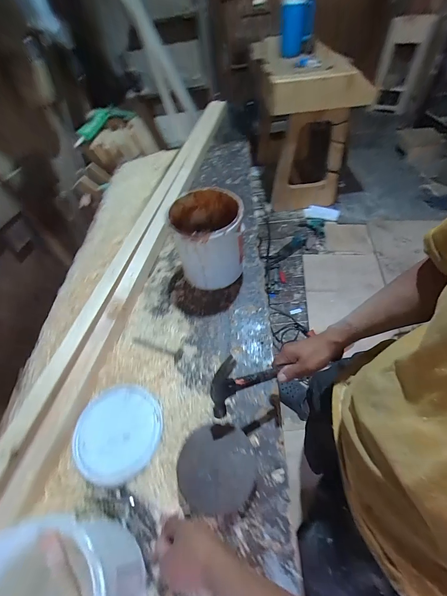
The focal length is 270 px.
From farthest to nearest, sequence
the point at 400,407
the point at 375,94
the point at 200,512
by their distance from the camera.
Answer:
the point at 375,94 → the point at 200,512 → the point at 400,407

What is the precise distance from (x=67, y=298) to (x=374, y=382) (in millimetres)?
782

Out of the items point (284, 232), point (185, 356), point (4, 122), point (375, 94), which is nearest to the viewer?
point (185, 356)

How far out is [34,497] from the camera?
0.453 metres

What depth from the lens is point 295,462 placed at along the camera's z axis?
1.098 meters

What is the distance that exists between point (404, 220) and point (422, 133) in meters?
0.845

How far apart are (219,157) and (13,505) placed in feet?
4.016

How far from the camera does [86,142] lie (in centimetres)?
140.5

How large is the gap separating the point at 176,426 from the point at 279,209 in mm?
1878

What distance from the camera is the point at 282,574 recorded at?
0.388m

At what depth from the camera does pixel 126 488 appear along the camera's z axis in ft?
1.544

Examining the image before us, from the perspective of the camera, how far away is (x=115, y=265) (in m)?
0.747

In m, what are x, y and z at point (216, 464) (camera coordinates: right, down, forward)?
(-0.013, 0.296, 0.472)

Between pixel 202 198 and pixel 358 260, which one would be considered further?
pixel 358 260

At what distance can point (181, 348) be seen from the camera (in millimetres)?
637

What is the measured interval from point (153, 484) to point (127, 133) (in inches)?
67.06

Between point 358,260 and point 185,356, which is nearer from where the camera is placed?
point 185,356

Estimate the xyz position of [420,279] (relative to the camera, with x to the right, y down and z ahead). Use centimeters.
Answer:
(29.5, -2.8, 39.8)

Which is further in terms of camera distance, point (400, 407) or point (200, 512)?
point (200, 512)

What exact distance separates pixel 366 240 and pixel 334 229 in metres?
0.231

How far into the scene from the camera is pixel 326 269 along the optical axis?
171.6cm

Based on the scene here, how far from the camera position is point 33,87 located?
3.143 feet

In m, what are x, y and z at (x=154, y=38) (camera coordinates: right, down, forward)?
(-0.532, -2.006, 2.051)
